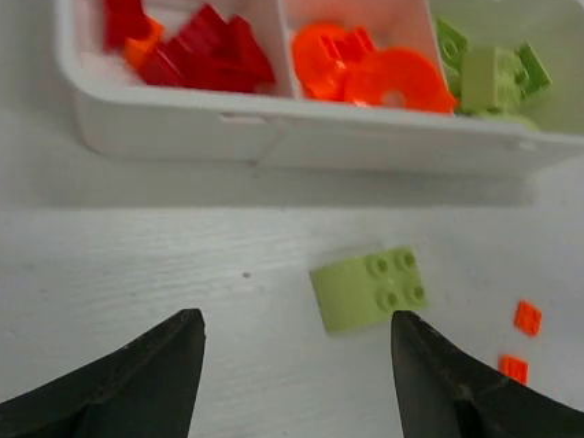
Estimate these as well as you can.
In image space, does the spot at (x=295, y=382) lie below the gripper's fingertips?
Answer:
yes
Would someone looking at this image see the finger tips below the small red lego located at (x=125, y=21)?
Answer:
yes
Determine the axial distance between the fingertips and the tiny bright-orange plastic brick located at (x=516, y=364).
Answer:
around 6.1cm
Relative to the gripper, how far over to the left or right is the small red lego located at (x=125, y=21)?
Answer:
7.7cm to the left
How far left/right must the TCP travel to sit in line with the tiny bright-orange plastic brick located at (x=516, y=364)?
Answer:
11.2cm to the right
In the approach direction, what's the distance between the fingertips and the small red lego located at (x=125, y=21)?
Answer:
around 13.6cm
